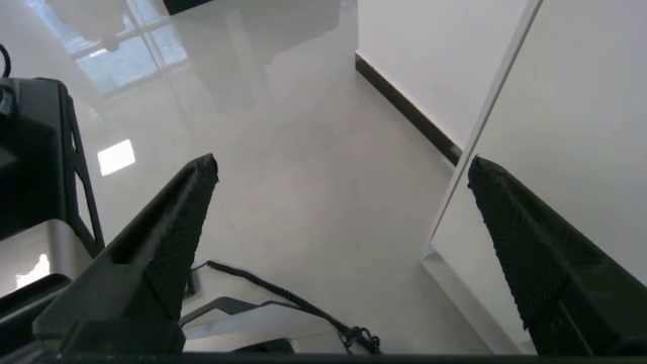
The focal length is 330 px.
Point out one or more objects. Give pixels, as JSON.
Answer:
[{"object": "black cable", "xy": [273, 293]}]

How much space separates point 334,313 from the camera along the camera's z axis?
45.6 cm

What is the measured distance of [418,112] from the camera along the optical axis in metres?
0.611

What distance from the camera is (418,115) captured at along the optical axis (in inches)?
24.10

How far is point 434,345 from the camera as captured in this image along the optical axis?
1.384ft

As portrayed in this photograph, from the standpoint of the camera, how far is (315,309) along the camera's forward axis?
471 millimetres

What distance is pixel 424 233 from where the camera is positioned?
511 millimetres

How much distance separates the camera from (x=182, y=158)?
2.168 ft
